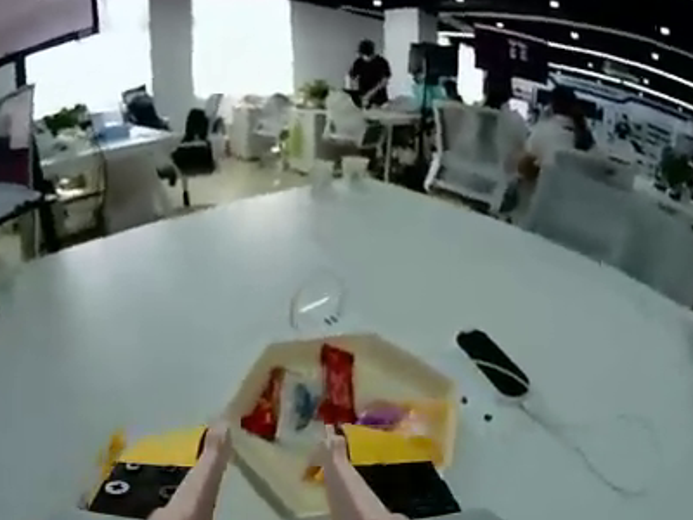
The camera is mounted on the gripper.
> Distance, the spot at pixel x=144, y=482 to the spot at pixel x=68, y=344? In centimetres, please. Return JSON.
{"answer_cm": 39.3}
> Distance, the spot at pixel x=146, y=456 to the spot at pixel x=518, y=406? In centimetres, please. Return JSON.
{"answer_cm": 54.9}
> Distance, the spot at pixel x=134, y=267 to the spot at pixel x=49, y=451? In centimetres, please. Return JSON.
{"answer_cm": 31.7}
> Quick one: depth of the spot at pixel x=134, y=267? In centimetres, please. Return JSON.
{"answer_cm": 48.6}
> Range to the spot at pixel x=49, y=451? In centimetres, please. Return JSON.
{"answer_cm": 22.8}
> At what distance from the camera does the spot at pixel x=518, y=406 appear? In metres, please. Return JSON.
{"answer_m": 0.487}
